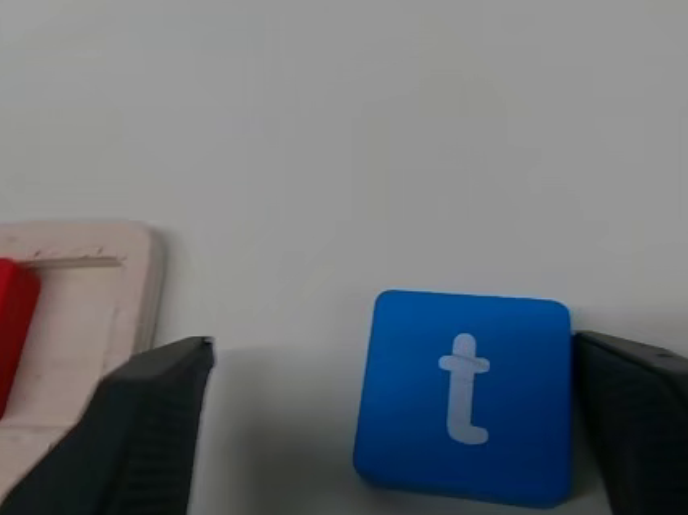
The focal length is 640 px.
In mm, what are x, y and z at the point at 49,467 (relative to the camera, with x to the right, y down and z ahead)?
(-31, 22, 64)

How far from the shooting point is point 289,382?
0.114 metres

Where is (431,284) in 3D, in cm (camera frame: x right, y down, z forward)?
(1.6, 0.5, 12.1)

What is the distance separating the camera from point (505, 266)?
0.122m

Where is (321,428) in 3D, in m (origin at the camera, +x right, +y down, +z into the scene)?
(-0.004, 0.030, 0.110)

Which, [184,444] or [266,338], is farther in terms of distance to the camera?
[266,338]

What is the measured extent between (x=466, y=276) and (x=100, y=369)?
2.76 inches

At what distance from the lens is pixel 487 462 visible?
3.70 inches

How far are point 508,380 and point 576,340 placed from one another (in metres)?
0.014

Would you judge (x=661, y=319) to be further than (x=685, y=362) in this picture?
Yes

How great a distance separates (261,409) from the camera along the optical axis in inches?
4.42

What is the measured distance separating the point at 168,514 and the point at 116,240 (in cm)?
6.6

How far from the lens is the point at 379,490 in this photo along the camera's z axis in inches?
4.09

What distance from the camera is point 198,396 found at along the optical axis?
3.84 inches

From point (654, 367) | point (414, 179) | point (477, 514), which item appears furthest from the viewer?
point (414, 179)

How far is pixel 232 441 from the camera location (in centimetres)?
11.0

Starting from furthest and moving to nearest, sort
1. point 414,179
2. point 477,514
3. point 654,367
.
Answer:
point 414,179, point 477,514, point 654,367

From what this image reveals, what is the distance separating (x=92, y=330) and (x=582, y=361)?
87mm

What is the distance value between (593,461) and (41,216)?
11.9 cm

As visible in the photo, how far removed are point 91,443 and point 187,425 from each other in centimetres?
2.5

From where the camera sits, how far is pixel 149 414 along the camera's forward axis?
0.241ft

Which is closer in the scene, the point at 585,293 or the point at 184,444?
the point at 184,444

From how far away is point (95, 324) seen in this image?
0.119 m
